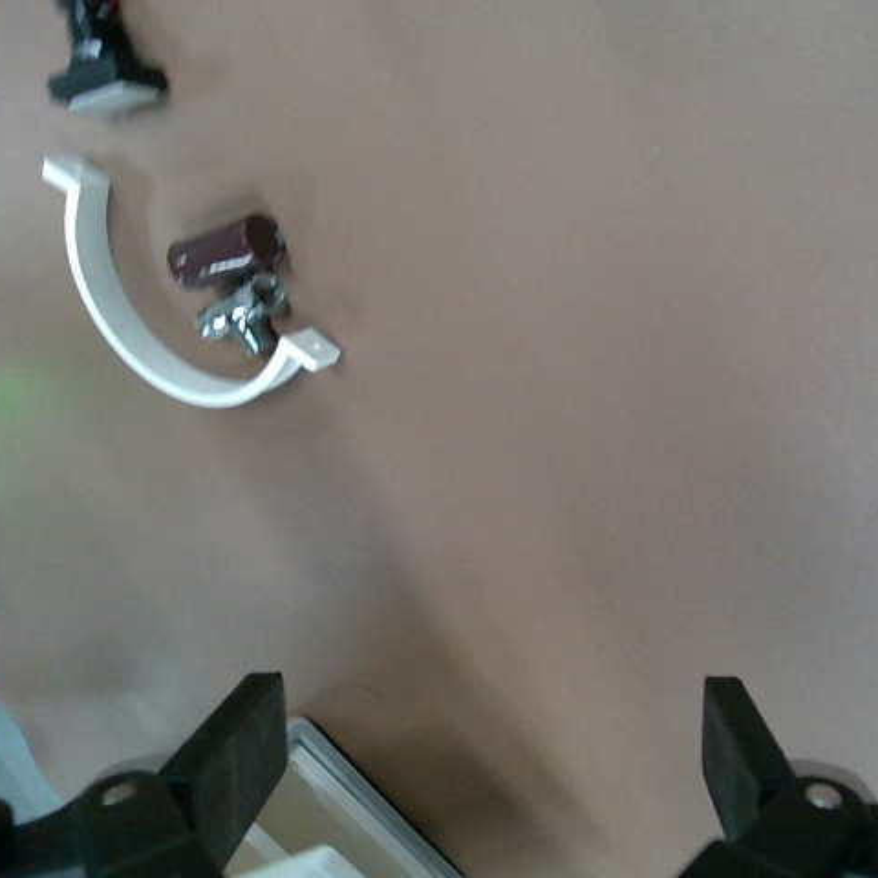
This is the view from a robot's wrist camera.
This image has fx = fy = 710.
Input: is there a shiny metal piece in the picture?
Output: yes, there's a small shiny silver piece on the surface.
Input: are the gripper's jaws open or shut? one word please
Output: open
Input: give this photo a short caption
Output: small parts on a brown surface
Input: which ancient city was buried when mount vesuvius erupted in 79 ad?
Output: pompeii was buried by the eruption.
Input: The gripper needs to line up with the white curved clip at (132,330); what side-to-side move does that take? [cm] Return JSON. Use signs: + is right.
Output: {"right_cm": -24.9}
